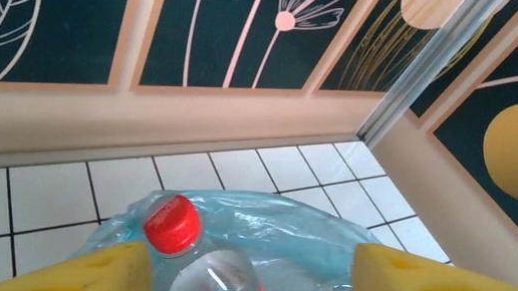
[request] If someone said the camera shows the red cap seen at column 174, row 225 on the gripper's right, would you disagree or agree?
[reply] disagree
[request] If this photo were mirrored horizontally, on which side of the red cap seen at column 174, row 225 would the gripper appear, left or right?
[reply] left
